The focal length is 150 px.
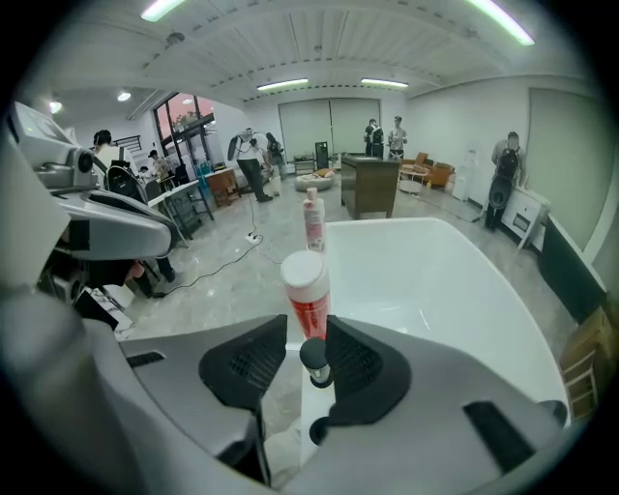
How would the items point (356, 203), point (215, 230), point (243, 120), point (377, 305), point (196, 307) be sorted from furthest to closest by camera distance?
point (243, 120)
point (215, 230)
point (356, 203)
point (196, 307)
point (377, 305)

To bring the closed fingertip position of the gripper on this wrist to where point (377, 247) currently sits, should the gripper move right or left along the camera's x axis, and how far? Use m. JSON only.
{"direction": "right", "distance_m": 0.351}

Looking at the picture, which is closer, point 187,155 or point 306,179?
point 306,179

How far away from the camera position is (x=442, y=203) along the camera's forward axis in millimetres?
2208

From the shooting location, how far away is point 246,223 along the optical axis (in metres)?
2.171

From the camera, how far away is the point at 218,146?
460.9cm

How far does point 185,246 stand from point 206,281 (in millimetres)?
1109

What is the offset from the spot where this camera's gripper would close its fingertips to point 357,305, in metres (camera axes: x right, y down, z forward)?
(0.289, 0.301, 0.695)

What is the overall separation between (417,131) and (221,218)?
19.609 ft

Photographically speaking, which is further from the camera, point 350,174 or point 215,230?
point 215,230

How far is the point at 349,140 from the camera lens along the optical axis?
4457mm

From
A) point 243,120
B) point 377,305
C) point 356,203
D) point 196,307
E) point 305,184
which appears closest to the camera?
point 377,305

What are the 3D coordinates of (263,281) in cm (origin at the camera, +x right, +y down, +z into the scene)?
(-40.1, 32.4, 122.6)

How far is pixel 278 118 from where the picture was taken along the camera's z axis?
3.976 metres

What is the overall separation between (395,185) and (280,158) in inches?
143.75

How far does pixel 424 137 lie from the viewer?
312.0 centimetres

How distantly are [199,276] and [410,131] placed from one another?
6.519 metres

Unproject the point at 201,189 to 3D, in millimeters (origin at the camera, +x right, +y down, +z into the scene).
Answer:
(-1890, -965, 2140)

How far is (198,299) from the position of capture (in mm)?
1097

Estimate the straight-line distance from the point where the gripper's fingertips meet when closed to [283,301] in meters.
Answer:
1.035

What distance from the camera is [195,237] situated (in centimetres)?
203.3

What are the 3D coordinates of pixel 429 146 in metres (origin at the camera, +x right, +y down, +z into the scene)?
(3.494, -2.859, 3.035)

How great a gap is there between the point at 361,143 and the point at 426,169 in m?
2.546

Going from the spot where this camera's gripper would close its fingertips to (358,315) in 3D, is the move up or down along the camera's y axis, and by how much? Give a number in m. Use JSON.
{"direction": "down", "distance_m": 0.349}

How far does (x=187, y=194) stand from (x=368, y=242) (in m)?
2.973

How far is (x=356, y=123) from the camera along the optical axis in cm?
406.8

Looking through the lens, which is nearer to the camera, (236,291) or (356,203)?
(236,291)
